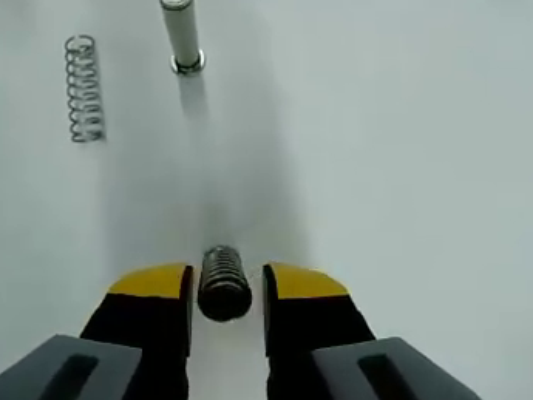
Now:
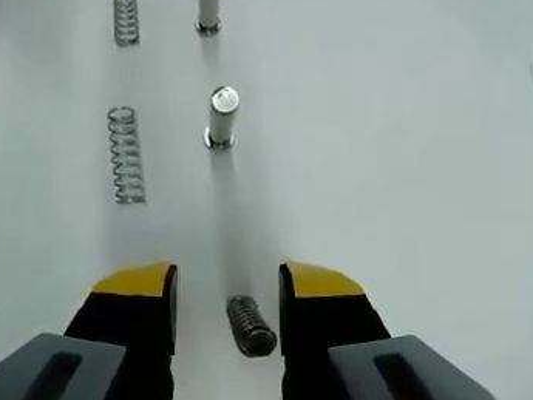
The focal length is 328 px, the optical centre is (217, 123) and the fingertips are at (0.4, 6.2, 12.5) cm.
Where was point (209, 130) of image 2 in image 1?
[175, 54]
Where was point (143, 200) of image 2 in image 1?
[103, 136]
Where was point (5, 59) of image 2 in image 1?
out of view
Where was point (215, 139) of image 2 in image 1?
[182, 62]
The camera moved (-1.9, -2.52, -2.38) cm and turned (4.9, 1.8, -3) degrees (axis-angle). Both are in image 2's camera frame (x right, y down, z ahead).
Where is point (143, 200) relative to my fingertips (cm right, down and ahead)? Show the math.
Match in image 1: (103, 136)
Lens distortion: small
With the camera's turn undone = (103, 136) rotated by (-4.9, -1.8, 3) degrees = (89, 158)
Disparity in x = 89 - 143 = -54 px
Pixels from centre = 89 - 217 = -128 px
Depth = (focal length * move right - pixels from centre * move ahead) / disparity = (328 * (-1.9) - (-128) * (-2.38)) / (-54) = (-623.2 - 304.64) / (-54) = -927.84 / (-54) = 17.2 cm
Right of the camera ~ -4.0 cm
Down from the camera ~ 4.2 cm
From the fingertips = (right, down, depth) - fingertips = (-4.0, 4.2, 17.2) - (0.4, 6.2, 12.5) = (-4.4, -2.0, 4.7) cm
Between the fingers? no
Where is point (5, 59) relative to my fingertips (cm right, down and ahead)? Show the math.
Match in image 1: out of view, so can't triangulate
Depth ~ 19.4 cm
Right of the camera ~ -15.0 cm
Down from the camera ~ -4.5 cm
From the fingertips = (right, down, depth) - fingertips = (-15.0, -4.5, 19.4) - (0.4, 6.2, 12.5) = (-15.4, -10.7, 6.9) cm
Between the fingers? no
